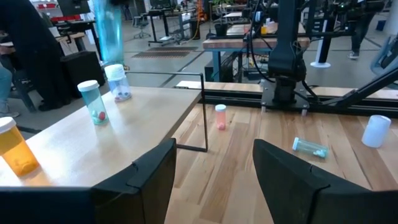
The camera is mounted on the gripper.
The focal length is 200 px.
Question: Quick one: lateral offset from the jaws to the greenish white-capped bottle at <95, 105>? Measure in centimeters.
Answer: 16.2 centimeters left or so.

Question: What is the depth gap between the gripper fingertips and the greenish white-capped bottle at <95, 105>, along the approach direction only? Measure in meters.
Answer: Approximately 0.180 meters.

